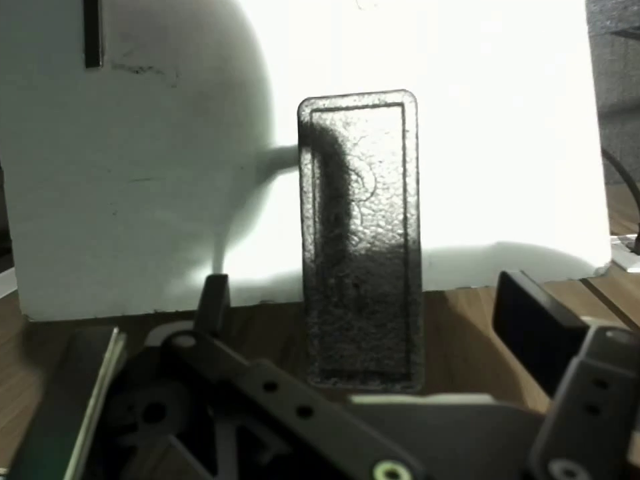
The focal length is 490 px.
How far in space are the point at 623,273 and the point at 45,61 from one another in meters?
0.675

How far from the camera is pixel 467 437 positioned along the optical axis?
0.291ft

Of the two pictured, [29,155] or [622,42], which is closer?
[29,155]

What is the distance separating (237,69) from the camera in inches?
9.35

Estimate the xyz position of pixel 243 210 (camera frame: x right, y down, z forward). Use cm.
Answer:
(-3.8, -1.5, 24.1)

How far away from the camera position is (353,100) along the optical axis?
7.90 inches

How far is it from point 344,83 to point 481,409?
0.558 feet

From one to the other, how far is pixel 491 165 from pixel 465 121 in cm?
2.2

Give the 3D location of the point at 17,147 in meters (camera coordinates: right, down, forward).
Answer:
(-0.173, -0.053, 0.266)

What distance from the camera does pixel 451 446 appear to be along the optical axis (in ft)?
0.283

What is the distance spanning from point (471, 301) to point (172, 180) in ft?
1.507

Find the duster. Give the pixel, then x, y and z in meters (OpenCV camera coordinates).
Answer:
(362, 240), at (0.017, 0.000, 0.204)

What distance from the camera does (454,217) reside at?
0.222 meters

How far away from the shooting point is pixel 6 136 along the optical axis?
0.268m

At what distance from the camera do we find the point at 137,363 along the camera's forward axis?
0.109 metres

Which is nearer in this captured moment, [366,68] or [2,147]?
[366,68]

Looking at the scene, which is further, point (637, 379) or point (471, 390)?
point (471, 390)

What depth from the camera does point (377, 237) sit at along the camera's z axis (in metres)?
0.203
